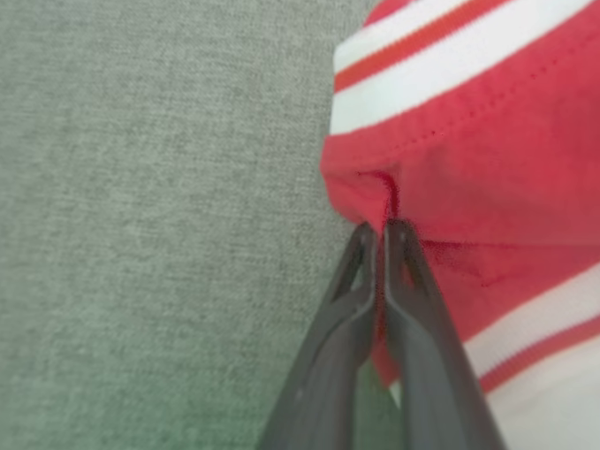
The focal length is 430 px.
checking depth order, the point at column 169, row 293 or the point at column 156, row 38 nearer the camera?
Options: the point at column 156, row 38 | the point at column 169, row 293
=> the point at column 169, row 293
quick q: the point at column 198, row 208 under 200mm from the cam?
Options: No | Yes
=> Yes
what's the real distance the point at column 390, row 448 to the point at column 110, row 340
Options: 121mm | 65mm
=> 65mm
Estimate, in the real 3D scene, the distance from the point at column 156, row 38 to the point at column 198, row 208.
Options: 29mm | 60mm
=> 60mm
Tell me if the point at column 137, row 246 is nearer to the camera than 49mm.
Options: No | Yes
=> No
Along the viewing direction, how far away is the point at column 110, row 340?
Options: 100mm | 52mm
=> 100mm
